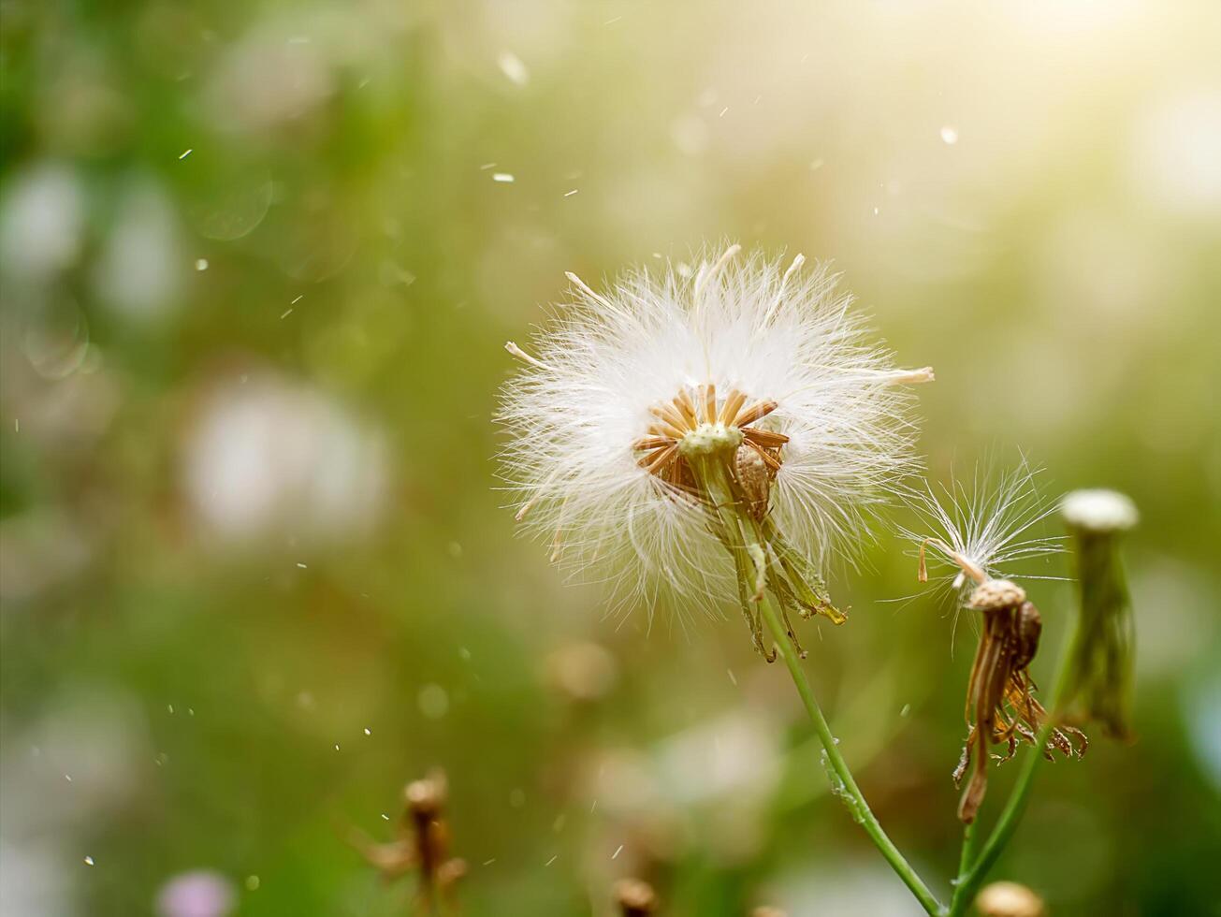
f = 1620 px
Estimate the real-world distance between the slender green stalk at column 966, row 852 and the withered flower at column 1003, row 617. Give it in mm.
Answer: 11
distance camera the slender green stalk at column 966, row 852
Give it in mm.
Answer: 76
The spot at column 887, row 484: more than 51 millimeters from the lens or not? Write 1 for yes and 0 for no.
Answer: 1
Tell me the distance from the camera to the withered flower at column 1003, row 617. Give it in mm.
Answer: 76
Tell me the distance between the feathery pappus at column 704, row 407 and the spot at column 780, row 567. Give it in mm.
Answer: 10
